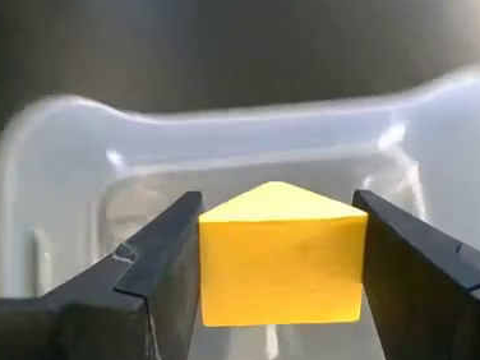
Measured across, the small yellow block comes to 0.035 meters.
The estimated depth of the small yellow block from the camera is 0.086 meters.
